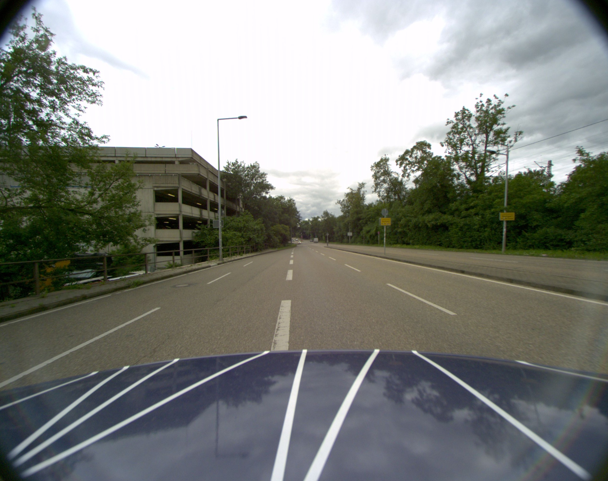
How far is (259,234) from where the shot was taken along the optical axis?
31.6 m

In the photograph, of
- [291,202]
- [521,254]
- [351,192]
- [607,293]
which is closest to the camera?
[607,293]

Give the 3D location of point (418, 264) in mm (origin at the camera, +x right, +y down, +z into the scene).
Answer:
(6002, 1141, 11290)

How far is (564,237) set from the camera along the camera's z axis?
1354 centimetres

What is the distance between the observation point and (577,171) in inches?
490

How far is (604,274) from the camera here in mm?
7625

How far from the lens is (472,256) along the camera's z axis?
50.2 ft

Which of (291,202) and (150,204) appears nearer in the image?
(150,204)

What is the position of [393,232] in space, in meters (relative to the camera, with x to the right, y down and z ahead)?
(14.60, -1.64, 35.09)

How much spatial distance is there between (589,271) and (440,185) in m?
19.6

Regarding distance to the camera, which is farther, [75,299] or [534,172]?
[534,172]

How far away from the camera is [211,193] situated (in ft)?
103

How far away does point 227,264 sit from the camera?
1635 centimetres

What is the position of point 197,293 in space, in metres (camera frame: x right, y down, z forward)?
(-3.76, 1.74, 7.44)

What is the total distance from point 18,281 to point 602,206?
106 feet

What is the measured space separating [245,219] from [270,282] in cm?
2223

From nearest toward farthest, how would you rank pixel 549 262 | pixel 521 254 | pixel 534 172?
pixel 549 262 → pixel 521 254 → pixel 534 172

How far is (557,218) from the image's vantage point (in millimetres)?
17023

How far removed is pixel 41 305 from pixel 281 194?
56.0 m

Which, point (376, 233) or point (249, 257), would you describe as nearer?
point (249, 257)

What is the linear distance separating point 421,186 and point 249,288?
2437 centimetres

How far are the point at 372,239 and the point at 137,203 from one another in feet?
134

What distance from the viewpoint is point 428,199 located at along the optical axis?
983 inches
